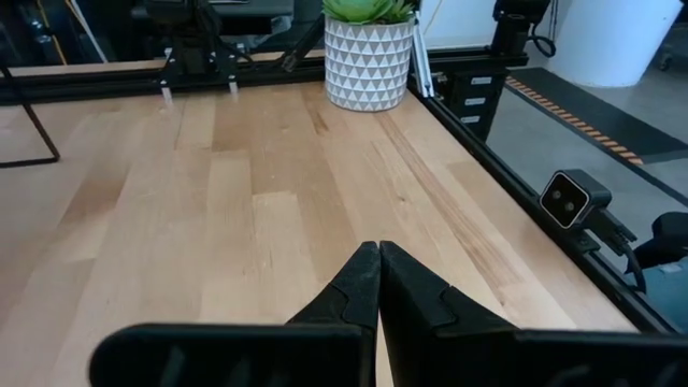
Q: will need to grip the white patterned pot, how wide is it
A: around 12.3 centimeters
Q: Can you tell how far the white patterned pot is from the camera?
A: around 47.2 centimeters
